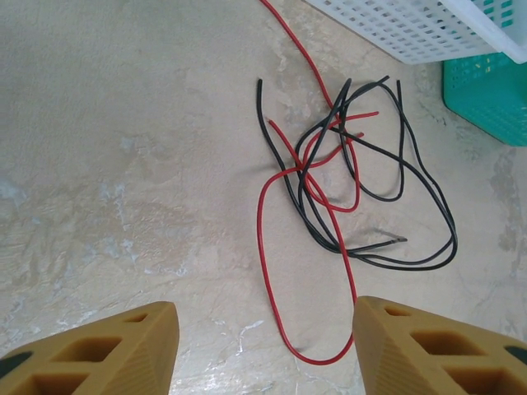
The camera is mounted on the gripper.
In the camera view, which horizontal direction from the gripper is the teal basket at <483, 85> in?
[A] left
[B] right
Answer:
B
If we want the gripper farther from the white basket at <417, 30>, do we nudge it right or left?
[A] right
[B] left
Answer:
B
